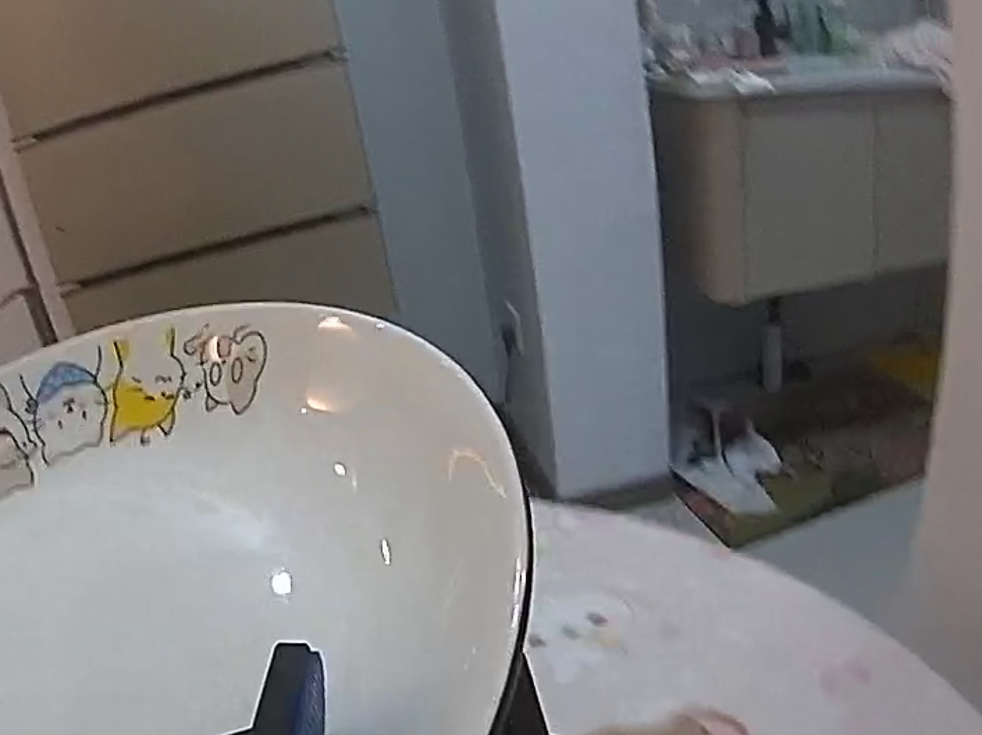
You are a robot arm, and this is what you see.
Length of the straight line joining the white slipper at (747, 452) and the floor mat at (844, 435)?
25.5 cm
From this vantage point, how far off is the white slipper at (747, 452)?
177.7 cm
